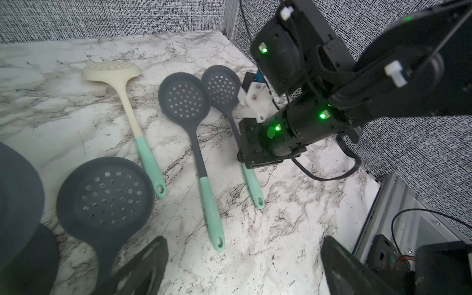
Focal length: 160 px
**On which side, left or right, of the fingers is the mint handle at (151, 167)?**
Left.

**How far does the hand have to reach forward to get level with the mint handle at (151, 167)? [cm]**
15.9 centimetres.

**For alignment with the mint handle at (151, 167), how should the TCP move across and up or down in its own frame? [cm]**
Left by 14.2 centimetres, down by 5.3 centimetres.

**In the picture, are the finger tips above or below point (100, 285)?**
Above.

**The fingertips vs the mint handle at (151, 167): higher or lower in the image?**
Lower.

